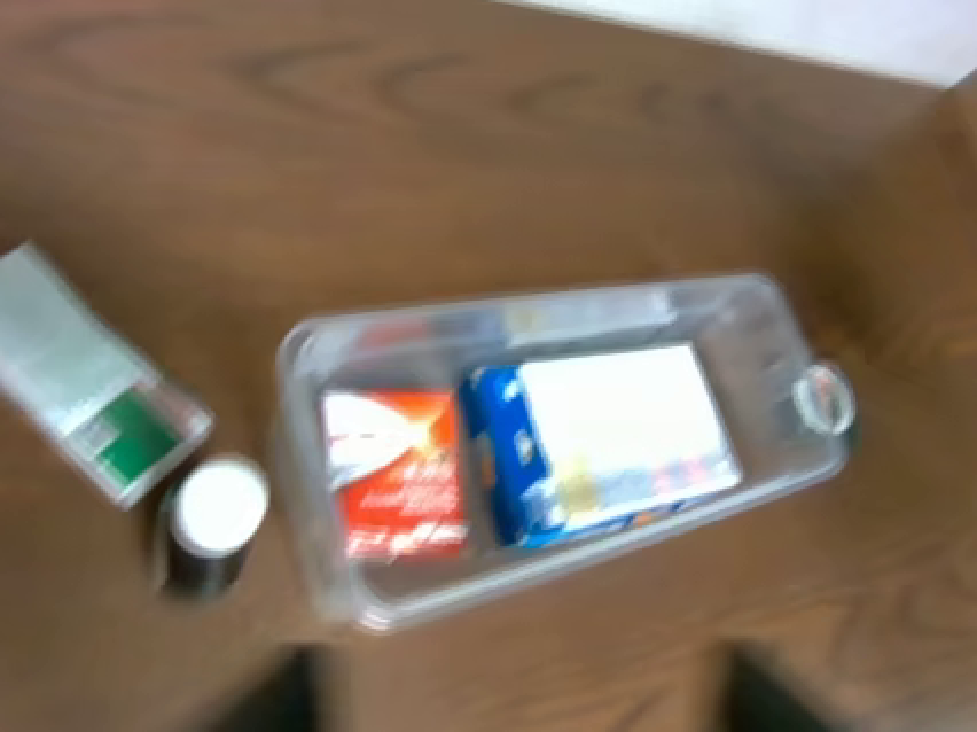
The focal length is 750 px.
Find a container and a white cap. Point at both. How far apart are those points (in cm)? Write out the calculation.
Container: pixel (411, 349), depth: about 37.9 cm
White cap: pixel (223, 492), depth: about 26.3 cm
Difference in the image plane: about 8.0 cm
Depth difference = 37.9 - 26.3 = 11.6 cm
Total distance = sqrt(difference in the image plane^2 + depth difference^2) = sqrt(8.0^2 + 11.6^2) = 14.1 cm
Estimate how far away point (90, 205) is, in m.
0.391
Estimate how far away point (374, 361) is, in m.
0.380
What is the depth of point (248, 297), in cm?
41.5
